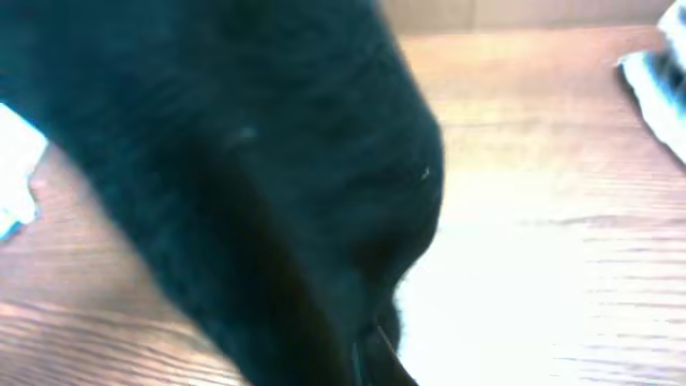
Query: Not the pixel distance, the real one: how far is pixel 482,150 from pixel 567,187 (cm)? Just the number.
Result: 7.2
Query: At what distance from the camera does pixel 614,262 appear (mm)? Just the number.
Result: 235
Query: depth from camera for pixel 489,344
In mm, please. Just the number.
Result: 218
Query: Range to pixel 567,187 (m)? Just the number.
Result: 0.274
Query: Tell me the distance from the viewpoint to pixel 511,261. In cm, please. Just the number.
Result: 24.6
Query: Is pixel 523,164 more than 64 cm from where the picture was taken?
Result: no
